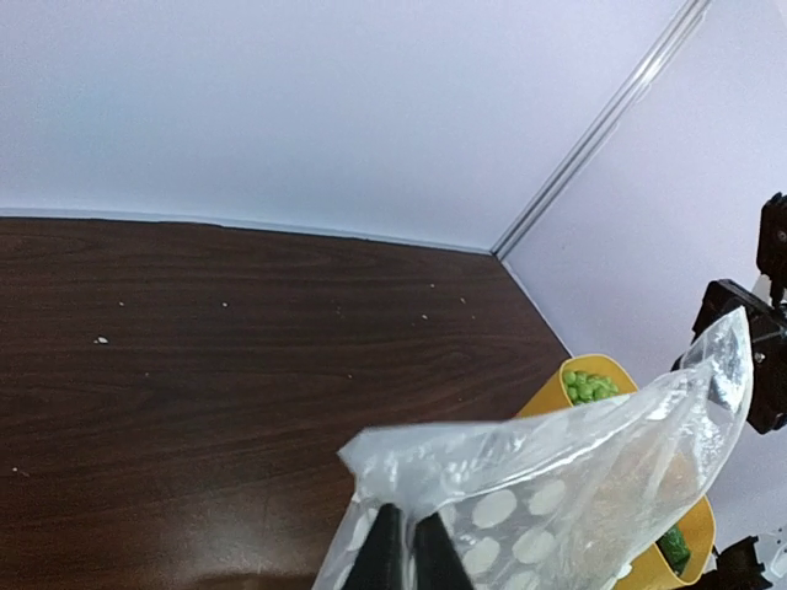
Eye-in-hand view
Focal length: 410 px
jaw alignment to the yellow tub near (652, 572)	right 249 millimeters; down 283 millimeters
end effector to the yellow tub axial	109 millimeters
